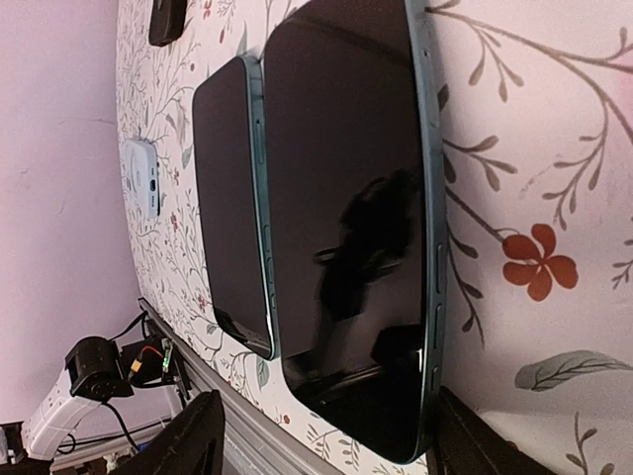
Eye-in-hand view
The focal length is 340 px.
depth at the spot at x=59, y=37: 47.6 cm
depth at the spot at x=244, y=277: 15.8 cm
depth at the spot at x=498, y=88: 6.4 cm
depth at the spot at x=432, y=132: 7.4 cm
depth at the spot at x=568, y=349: 6.1 cm
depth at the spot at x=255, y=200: 13.9 cm
